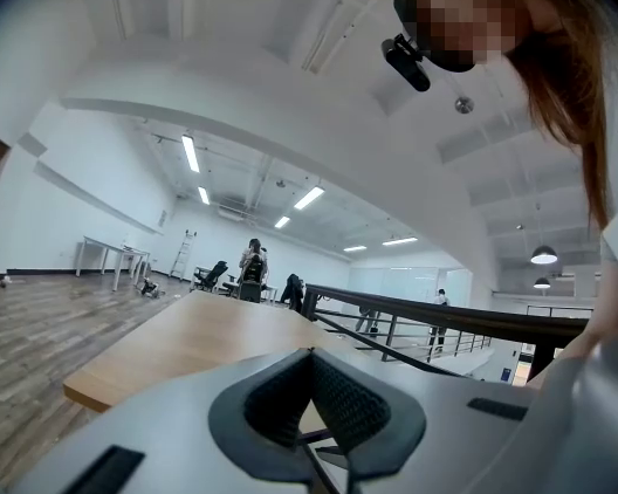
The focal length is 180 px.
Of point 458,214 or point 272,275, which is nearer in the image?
point 458,214

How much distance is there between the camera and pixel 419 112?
7.270ft

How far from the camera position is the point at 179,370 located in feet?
0.914

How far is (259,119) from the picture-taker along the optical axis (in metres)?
1.549

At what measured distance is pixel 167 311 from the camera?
57.8 cm

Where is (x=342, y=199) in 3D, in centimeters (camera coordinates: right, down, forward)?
(95.9, -138.4, 502.3)

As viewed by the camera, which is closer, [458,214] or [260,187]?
[458,214]

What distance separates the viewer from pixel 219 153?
368.8cm

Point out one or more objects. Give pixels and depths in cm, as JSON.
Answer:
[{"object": "table", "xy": [196, 330], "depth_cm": 51.5}]

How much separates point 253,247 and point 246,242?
3.951 meters

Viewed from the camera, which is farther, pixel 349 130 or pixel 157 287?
pixel 157 287

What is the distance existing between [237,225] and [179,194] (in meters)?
2.447

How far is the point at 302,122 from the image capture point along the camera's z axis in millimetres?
1730

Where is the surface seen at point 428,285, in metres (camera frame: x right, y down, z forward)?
(3.792, 1.145, 4.851)

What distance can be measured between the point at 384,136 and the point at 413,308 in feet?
8.248

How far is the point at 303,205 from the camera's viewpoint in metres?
4.327

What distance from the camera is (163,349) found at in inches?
12.84

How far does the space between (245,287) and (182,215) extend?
201.23 inches
